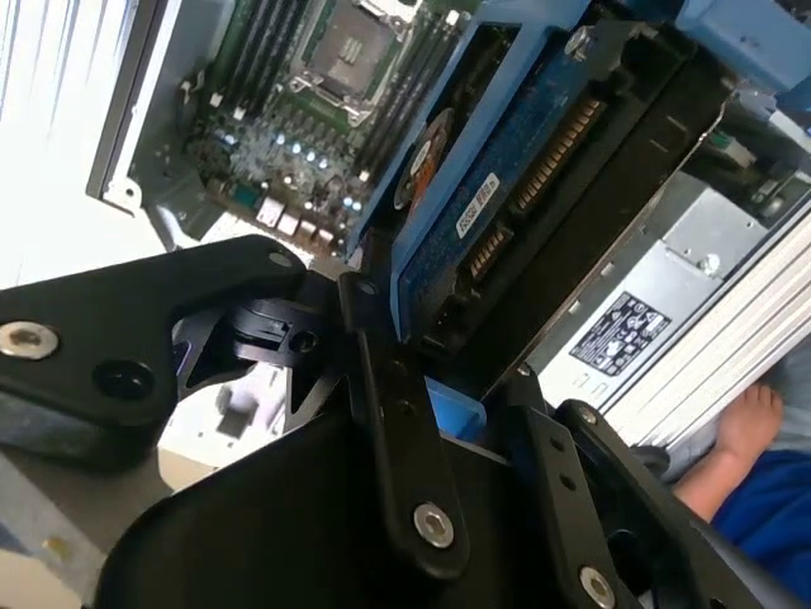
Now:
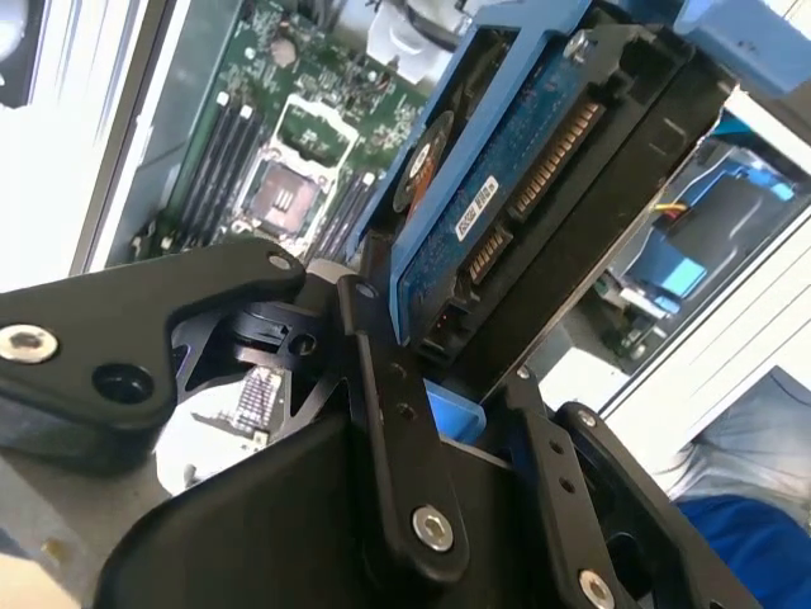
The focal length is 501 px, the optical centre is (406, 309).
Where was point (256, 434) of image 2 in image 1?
hidden
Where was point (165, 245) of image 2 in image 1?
[214, 103]
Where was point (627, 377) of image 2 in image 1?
[767, 230]
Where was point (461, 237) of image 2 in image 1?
moved
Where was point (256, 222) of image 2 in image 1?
[318, 79]
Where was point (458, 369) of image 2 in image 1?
moved
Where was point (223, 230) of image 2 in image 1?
[279, 88]
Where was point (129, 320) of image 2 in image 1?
on the gripper
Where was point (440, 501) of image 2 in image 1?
on the gripper
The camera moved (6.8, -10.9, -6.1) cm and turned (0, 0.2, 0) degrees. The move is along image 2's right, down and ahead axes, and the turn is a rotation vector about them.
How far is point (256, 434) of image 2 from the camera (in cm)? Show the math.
Match in image 1: hidden, so can't triangulate
Estimated depth ≈ 43.5 cm
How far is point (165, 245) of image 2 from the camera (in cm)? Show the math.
Match in image 1: (214, 103)
Lens distortion: small
Corrected for the turn = (214, 103) rotated by (0, -0.2, 0) degrees = (212, 103)
Parallax in y = 103 − 245 = -142 px
Pixels from centre = 103 − 309 = -206 px
Depth = (focal length × move down − pixels from centre × move ahead) ÷ parallax = (501 × (-10.9) − (-206) × (-6.1)) ÷ (-142) = (-5460.9 − 1256.6) ÷ (-142) = -6717.5 ÷ (-142) = 47.3 cm
